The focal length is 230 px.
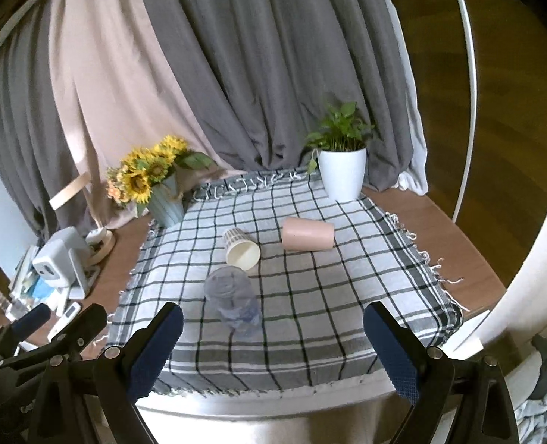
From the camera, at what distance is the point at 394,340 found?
0.074m

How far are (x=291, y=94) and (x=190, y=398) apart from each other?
2.859ft

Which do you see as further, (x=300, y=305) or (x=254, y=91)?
(x=254, y=91)

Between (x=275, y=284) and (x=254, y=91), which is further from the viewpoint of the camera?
(x=254, y=91)

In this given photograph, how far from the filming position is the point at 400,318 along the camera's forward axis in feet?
1.062

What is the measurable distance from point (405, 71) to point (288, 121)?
397 millimetres

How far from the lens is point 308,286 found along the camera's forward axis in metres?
0.424

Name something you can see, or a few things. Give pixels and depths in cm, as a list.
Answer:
- patterned paper cup (242,249): 46.8 cm
- pink cup (308,234): 46.9 cm

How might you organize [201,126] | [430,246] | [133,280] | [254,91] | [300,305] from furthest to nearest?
[201,126] → [254,91] → [133,280] → [430,246] → [300,305]

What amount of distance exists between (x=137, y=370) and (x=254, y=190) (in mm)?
745

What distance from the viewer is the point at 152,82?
54.5cm

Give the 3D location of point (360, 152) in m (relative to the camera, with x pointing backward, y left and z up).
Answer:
(-0.552, -0.226, 0.185)

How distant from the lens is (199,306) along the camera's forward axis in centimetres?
42.5

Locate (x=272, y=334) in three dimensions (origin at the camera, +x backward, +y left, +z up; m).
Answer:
(-0.352, 0.001, -0.188)

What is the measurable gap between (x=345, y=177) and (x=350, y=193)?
0.188ft

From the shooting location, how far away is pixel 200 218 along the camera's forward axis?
2.311 feet

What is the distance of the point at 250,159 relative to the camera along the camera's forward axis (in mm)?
761

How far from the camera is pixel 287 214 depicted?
63.6cm
